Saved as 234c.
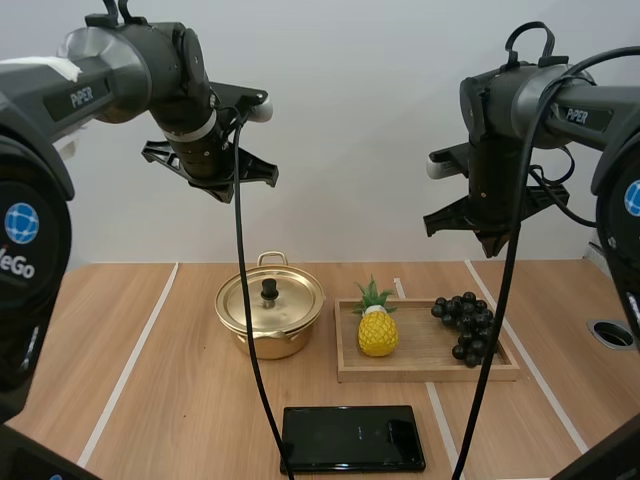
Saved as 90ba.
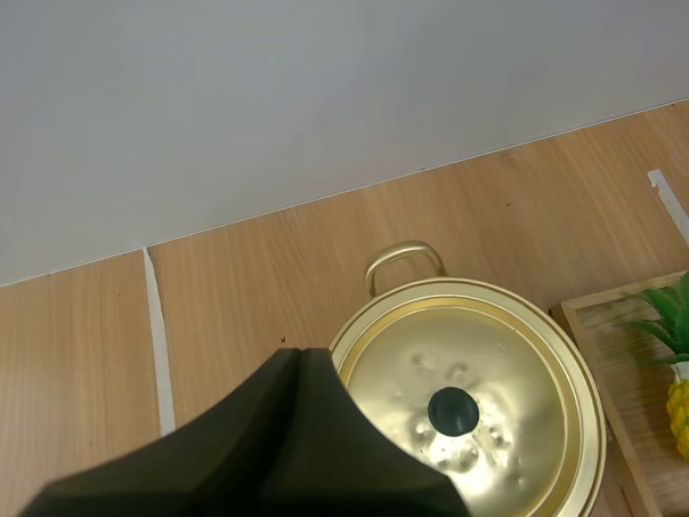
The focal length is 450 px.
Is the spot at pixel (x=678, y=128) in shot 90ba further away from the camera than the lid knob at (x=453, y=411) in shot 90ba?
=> yes
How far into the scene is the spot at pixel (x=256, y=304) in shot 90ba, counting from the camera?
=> 15.0 inches
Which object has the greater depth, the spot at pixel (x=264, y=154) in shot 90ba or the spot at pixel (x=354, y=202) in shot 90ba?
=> the spot at pixel (x=354, y=202) in shot 90ba
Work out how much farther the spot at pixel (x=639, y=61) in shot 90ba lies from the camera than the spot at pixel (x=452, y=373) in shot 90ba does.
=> 2.1 inches
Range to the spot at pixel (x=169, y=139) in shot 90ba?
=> 11.3 inches
